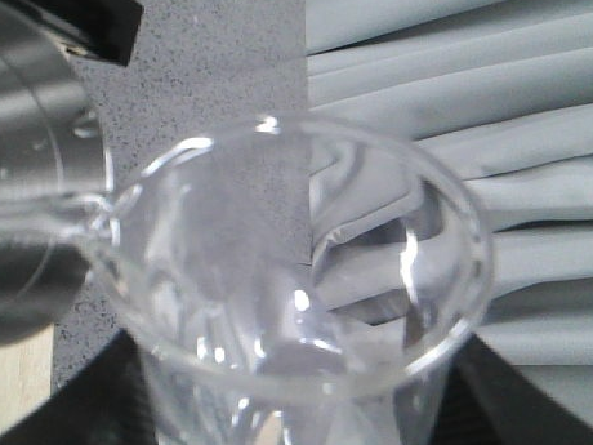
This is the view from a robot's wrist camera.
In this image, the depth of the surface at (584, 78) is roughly 48.3 cm.
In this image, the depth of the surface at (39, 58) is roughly 8.8 cm.
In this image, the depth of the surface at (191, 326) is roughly 10.2 cm.
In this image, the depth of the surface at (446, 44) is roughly 55.2 cm.
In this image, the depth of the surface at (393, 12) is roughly 56.8 cm.
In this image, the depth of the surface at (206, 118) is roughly 41.9 cm.
